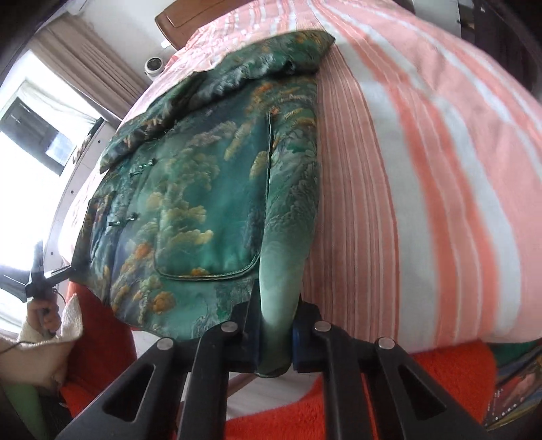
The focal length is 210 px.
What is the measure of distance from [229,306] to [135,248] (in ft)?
0.505

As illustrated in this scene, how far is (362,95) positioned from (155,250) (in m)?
0.272

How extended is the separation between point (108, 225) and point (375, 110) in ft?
1.320

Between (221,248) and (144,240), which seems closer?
(221,248)

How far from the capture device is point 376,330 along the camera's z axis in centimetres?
10.2

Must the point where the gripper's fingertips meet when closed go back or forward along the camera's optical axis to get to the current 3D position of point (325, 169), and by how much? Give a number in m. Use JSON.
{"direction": "forward", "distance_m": 0.029}

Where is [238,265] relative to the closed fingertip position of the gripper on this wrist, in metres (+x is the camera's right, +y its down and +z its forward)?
(-0.021, -0.015, 0.008)

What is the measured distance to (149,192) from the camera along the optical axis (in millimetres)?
240

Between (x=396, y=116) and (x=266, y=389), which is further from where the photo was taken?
(x=396, y=116)

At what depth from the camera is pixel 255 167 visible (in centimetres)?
15.9

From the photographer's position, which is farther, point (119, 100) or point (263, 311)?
point (119, 100)

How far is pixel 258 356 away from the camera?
2.78 inches

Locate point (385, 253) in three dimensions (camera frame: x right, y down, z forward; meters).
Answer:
(0.072, 0.013, 0.117)

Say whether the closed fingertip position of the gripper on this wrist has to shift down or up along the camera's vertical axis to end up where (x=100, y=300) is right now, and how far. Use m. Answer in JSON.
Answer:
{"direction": "down", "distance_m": 0.062}

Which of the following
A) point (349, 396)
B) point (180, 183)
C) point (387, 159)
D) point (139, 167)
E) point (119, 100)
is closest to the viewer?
point (349, 396)

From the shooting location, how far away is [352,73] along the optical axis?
20.1 centimetres

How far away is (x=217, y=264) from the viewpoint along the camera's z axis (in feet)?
0.481

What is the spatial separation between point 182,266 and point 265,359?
0.368 feet

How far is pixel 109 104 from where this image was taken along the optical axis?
5.444ft

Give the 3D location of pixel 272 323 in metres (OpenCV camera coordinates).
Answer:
(0.001, 0.039, 0.085)

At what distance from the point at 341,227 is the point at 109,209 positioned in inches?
15.17

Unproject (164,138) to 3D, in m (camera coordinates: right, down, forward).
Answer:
(-0.180, -0.161, 0.305)

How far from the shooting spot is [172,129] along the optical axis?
306 millimetres

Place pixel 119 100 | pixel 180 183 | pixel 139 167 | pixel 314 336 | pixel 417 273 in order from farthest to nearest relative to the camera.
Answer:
1. pixel 119 100
2. pixel 139 167
3. pixel 180 183
4. pixel 417 273
5. pixel 314 336

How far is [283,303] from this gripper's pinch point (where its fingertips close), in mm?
42

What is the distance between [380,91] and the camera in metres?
0.171

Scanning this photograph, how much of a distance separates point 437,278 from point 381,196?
6.8cm
